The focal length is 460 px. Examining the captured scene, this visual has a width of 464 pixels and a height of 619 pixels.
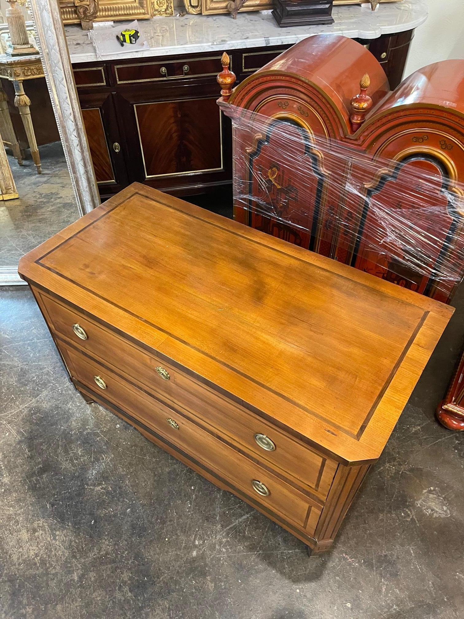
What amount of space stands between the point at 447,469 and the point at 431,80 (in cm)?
129

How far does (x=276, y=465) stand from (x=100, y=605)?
0.72 m

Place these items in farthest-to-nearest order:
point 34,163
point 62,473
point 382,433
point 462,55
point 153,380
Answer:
point 462,55
point 34,163
point 62,473
point 153,380
point 382,433

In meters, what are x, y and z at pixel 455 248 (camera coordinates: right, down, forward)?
(0.64, -0.18, 1.33)

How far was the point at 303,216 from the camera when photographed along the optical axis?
63.2 inches

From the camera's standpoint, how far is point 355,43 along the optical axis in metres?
1.49

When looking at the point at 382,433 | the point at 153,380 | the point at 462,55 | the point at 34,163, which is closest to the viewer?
the point at 382,433

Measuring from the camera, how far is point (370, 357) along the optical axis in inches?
45.8

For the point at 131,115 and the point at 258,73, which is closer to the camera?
the point at 258,73

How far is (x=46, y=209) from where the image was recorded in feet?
7.17

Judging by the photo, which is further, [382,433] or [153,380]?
[153,380]

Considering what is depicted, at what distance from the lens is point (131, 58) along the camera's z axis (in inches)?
80.7

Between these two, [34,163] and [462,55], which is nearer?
[34,163]

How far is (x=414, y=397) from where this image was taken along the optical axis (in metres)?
1.87

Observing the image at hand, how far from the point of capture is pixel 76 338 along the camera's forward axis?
155 cm

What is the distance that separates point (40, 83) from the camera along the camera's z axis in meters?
1.86

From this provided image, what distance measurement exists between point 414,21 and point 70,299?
2113mm

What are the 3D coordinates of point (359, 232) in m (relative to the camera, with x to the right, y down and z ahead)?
(0.41, -0.25, 1.49)

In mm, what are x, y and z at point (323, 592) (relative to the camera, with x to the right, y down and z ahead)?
(278, 859, 1396)

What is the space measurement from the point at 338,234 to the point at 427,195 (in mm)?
338

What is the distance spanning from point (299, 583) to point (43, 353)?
139 cm

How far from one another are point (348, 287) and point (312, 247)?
367 mm

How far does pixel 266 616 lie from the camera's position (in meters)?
1.35
